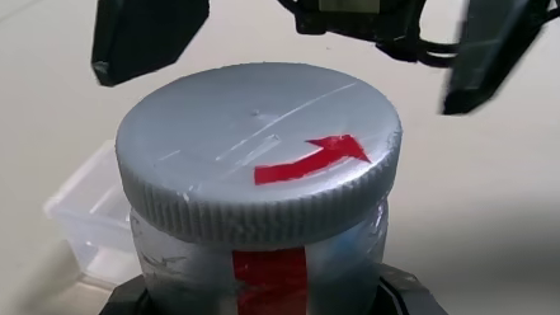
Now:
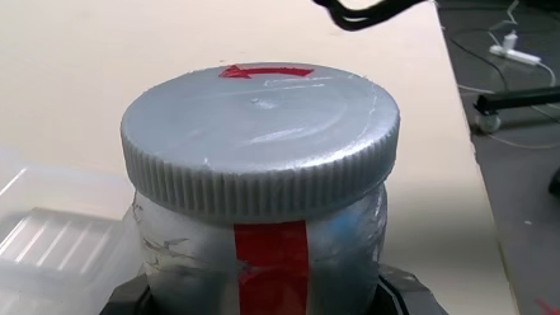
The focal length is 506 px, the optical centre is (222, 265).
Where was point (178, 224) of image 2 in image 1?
moved
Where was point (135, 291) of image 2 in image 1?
on the gripper
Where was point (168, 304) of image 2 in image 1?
on the gripper
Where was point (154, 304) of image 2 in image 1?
on the gripper
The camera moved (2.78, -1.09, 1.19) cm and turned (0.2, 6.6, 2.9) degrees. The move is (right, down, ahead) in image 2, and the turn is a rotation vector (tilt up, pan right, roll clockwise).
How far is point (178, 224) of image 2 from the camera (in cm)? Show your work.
In image 1: it moved, so can't triangulate
Depth: about 8.7 cm
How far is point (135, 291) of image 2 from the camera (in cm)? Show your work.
In image 1: it moves with the camera, so can't triangulate
Depth: about 10.9 cm
